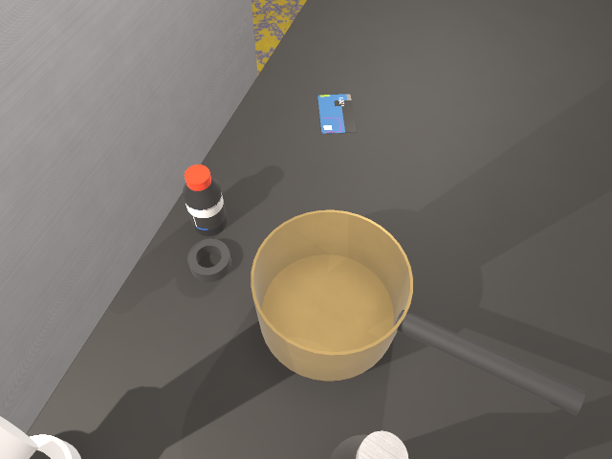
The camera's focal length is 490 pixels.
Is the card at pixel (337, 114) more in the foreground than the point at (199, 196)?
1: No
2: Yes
1
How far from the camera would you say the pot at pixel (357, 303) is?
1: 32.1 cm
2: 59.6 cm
2
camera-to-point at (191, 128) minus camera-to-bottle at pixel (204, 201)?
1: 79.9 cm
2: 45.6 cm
1
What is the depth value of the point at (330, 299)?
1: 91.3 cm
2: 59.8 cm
2
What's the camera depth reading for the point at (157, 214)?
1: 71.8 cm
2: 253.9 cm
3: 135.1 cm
3
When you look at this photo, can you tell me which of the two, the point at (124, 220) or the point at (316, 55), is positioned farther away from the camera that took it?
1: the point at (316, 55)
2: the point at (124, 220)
2
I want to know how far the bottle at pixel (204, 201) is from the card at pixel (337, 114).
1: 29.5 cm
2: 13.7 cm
1
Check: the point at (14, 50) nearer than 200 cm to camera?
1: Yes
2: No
1
